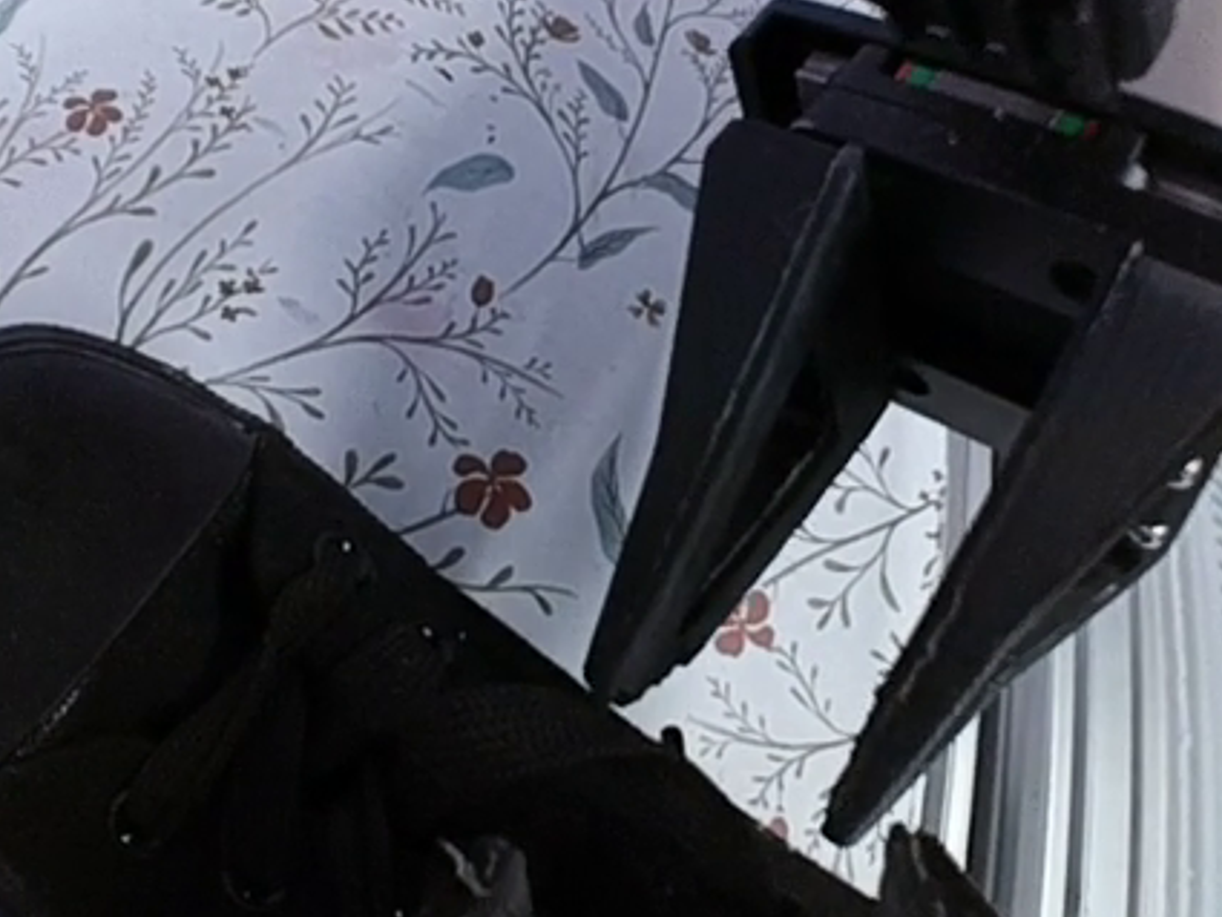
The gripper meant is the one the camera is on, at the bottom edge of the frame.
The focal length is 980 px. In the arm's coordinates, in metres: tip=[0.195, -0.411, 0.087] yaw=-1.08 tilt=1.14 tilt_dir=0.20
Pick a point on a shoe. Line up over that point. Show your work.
Shoe: pixel (303, 823)
Spot straight below the gripper: (582, 892)
Offset right in the picture ~ -0.036 m
Offset up in the picture ~ 0.005 m
Picture right, in the arm's axes = (cos(yaw), sin(yaw)) = (cos(-1.08), sin(-1.08)) = (0.471, -0.882)
Picture up, in the arm's axes = (-sin(yaw), cos(yaw)) = (0.882, 0.471)
Move = offset right * picture right + offset up * picture up = -0.036 * (0.471, -0.882) + 0.005 * (0.882, 0.471) = (-0.013, 0.034) m
Goal = tip + move = (0.195, -0.411) + (-0.013, 0.034) = (0.182, -0.377) m
Length of the move = sqrt((-0.013)**2 + 0.034**2) = 0.036 m
Lined up before the move (within 0.02 m)? 0.036 >= 0.02, so no
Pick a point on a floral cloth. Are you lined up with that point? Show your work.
Floral cloth: pixel (271, 47)
Spot straight below the gripper: (582, 892)
Offset right in the picture ~ -0.077 m
Offset up in the picture ~ 0.182 m
Picture right, in the arm's axes = (cos(yaw), sin(yaw)) = (cos(-1.08), sin(-1.08)) = (0.471, -0.882)
Picture up, in the arm's axes = (-sin(yaw), cos(yaw)) = (0.882, 0.471)
Move = offset right * picture right + offset up * picture up = -0.077 * (0.471, -0.882) + 0.182 * (0.882, 0.471) = (0.124, 0.154) m
Goal = tip + move = (0.195, -0.411) + (0.124, 0.154) = (0.319, -0.257) m
Length of the move = sqrt(0.124**2 + 0.154**2) = 0.198 m
Lined up (within 0.02 m)? 0.198 >= 0.02, so no
